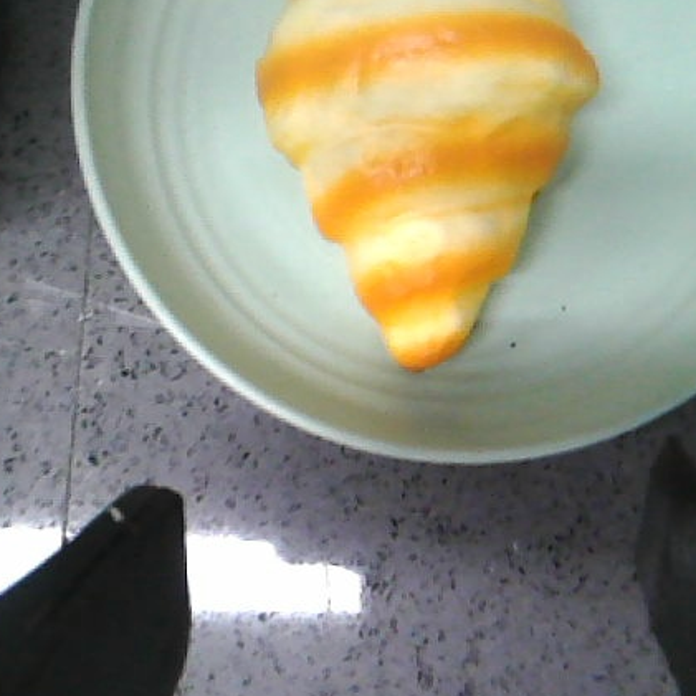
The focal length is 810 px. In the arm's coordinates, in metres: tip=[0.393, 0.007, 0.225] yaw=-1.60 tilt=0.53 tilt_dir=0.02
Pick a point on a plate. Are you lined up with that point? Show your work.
Plate: at (683, 220)
Where the gripper would land: (423, 501)
Offset right in the picture ≈ 0.072 m
Offset up in the picture ≈ 0.074 m
Picture right, in the arm's axes = (cos(yaw), sin(yaw)) = (cos(-1.60), sin(-1.60)) = (-0.029, -1.000)
Picture up, in the arm's axes = (-sin(yaw), cos(yaw)) = (1.000, -0.029)
Move = offset right × picture right + offset up × picture up = 0.072 × (-0.029, -1.000) + 0.074 × (1.000, -0.029) = (0.072, -0.074) m
Goal = tip + move = (0.393, 0.007) + (0.072, -0.074) = (0.465, -0.067) m
Length of the move = √(0.072² + (-0.074)²) = 0.103 m
Lined up (within 0.02 m)? 0.103 ≥ 0.02, so no
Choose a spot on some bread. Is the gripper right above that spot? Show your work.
Bread: at (425, 71)
Where the gripper would land: (423, 501)
Offset right in the picture ≈ 0.004 m
Offset up in the picture ≈ 0.096 m
Picture right, in the arm's axes = (cos(yaw), sin(yaw)) = (cos(-1.60), sin(-1.60)) = (-0.029, -1.000)
Picture up, in the arm's axes = (-sin(yaw), cos(yaw)) = (1.000, -0.029)
Move = offset right × picture right + offset up × picture up = 0.004 × (-0.029, -1.000) + 0.096 × (1.000, -0.029) = (0.096, -0.007) m
Goal = tip + move = (0.393, 0.007) + (0.096, -0.007) = (0.489, 0.000) m
Length of the move = √(0.096² + (-0.007)²) = 0.096 m
Lined up (within 0.02 m)? 0.096 ≥ 0.02, so no
